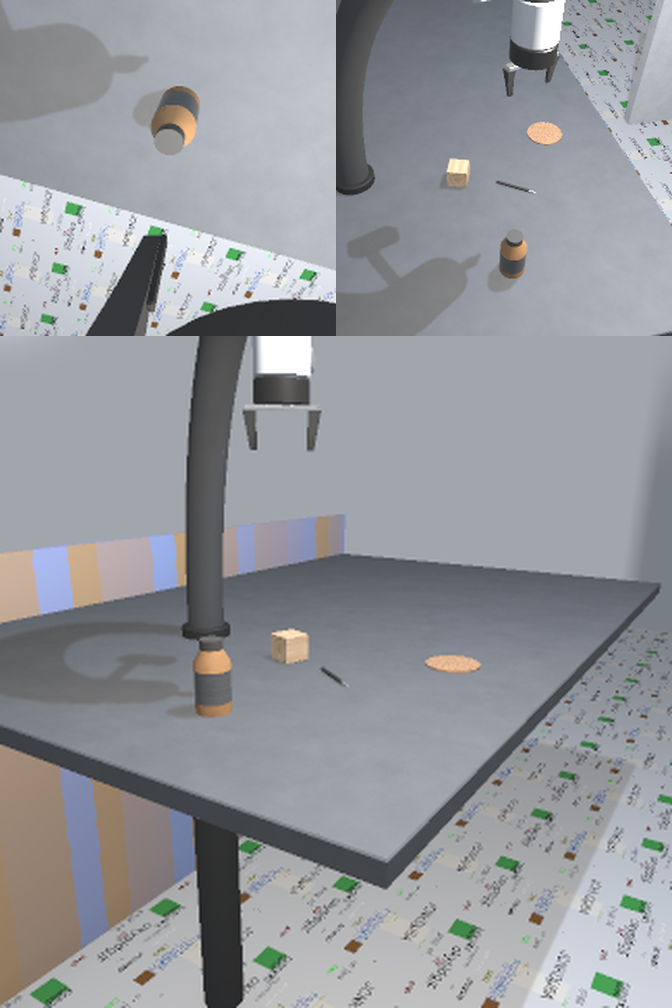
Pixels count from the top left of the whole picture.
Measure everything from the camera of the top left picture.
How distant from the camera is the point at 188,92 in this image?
0.45 m

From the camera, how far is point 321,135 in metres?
0.46

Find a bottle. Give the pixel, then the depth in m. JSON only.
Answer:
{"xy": [174, 119], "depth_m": 0.393}

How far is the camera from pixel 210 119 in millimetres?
474

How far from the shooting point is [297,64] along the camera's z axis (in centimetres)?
42.0
